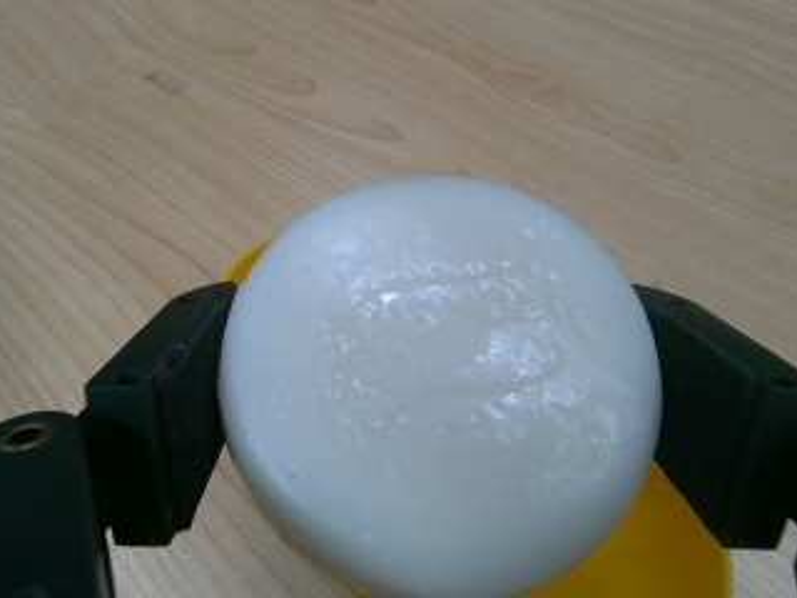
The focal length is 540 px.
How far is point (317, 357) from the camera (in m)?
0.07
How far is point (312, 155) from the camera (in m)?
0.23
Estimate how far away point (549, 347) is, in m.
0.07
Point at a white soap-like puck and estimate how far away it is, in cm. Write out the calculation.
Pixel: (442, 370)
Endpoints: (220, 387), (658, 387)
Span in the image = 658 - 220 = 438 px
Actual span ≈ 6.2 cm
Distance = focal length * actual span / span in the image = 540 * 6.2 / 438 = 7.6 cm
